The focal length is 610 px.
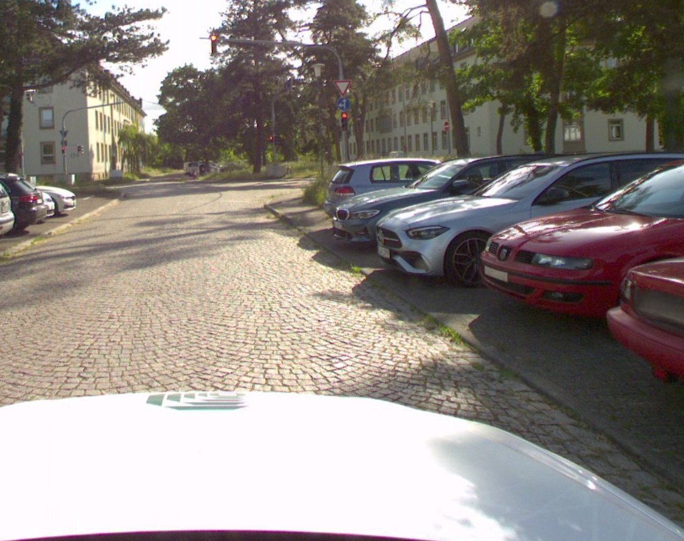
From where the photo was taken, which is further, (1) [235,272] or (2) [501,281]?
(1) [235,272]

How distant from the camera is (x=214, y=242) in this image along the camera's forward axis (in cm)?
1131

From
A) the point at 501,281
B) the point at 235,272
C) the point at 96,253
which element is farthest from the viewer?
the point at 96,253

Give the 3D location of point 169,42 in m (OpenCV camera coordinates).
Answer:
(-8.72, -11.30, 28.76)

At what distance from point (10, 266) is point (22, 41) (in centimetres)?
2332

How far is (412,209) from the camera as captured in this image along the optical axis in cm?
842

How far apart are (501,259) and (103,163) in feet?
211

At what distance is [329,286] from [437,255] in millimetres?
1305

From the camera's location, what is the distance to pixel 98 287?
23.8 ft

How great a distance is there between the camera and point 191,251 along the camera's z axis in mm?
10287

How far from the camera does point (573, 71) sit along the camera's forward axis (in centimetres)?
3671

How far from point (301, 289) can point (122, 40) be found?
2524 centimetres

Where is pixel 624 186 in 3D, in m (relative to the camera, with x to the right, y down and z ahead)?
(2.76, -0.90, 7.12)

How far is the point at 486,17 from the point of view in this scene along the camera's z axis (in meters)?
14.2

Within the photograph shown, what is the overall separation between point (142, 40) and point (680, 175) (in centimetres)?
2707

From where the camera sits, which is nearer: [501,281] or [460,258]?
[501,281]

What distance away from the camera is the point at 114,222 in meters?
15.6

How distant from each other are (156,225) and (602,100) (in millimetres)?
10229

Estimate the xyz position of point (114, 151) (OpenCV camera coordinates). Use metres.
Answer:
(-28.64, -14.23, 71.53)

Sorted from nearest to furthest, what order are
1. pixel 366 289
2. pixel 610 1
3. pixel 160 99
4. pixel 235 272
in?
pixel 366 289
pixel 235 272
pixel 610 1
pixel 160 99

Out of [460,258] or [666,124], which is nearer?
[460,258]

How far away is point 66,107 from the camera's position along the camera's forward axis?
54.3 meters

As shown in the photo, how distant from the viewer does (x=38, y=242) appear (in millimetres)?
12441
